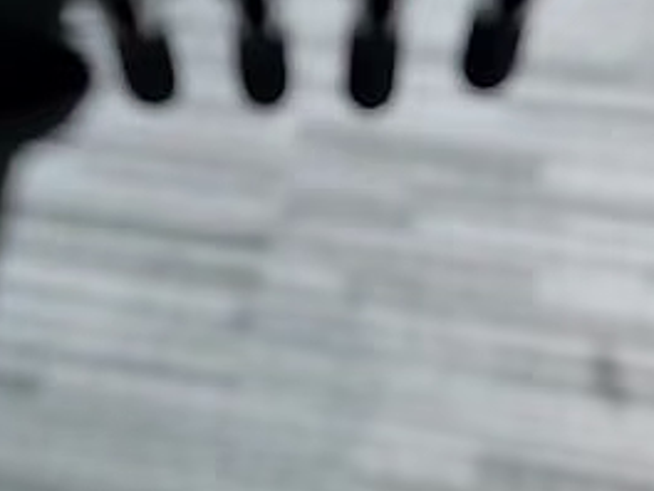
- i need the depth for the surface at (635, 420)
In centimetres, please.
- The surface at (635, 420) has a depth from the camera of 56.5 cm.
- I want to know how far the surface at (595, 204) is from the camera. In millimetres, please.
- The estimated depth of the surface at (595, 204) from the camera is 643 mm.
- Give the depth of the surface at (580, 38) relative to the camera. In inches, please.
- The camera sees the surface at (580, 38) at a depth of 28.5 in.
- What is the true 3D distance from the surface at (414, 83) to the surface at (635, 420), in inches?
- In the real scene, the surface at (414, 83) and the surface at (635, 420) are separated by 13.5 in, point to point.
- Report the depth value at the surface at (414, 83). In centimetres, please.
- In camera coordinates, the surface at (414, 83) has a depth of 71.1 cm.
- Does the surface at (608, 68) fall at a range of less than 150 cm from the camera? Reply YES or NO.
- YES
